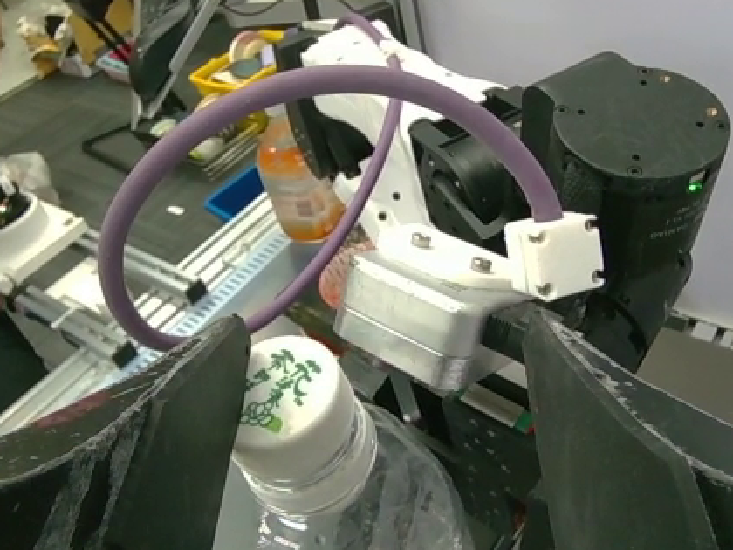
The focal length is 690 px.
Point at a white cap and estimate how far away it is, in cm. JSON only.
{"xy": [301, 411], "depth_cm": 13.6}
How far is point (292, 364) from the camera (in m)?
0.14
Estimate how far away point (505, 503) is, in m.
0.23
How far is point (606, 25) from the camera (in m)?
0.64
